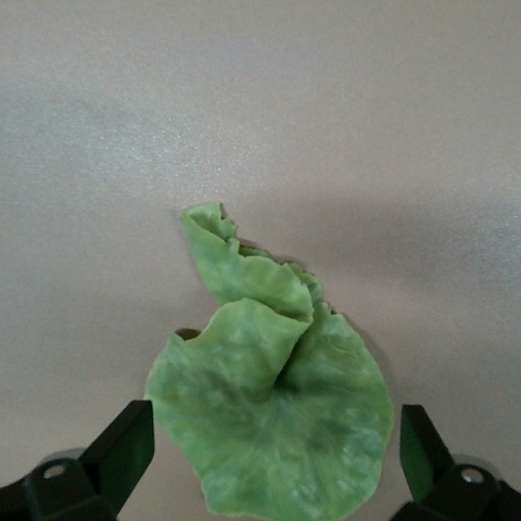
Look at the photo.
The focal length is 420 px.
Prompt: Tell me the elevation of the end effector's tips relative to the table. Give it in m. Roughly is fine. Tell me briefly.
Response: The tips are 0.03 m up.

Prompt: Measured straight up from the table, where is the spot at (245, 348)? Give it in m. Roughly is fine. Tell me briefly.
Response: Its height is 0.02 m.

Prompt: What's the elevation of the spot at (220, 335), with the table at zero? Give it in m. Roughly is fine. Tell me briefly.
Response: Its height is 0.02 m.

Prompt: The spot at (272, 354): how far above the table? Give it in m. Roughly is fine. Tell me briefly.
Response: It's 0.02 m up.

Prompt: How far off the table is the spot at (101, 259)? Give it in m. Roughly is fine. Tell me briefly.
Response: Its height is 0.00 m.

